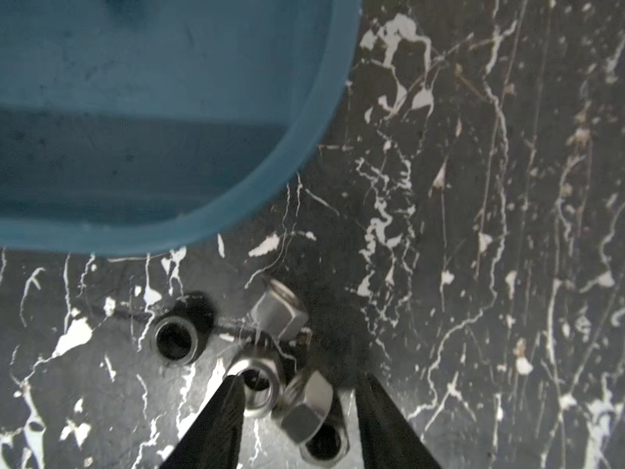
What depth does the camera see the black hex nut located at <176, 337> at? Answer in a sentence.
The depth is 0.115 metres.

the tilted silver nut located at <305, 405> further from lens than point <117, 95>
no

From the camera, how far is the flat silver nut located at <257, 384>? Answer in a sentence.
It's about 0.113 metres away.

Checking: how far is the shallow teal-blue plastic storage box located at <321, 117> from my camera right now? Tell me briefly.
Maybe 0.053 metres.

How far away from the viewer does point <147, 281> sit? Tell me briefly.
Approximately 0.119 metres.

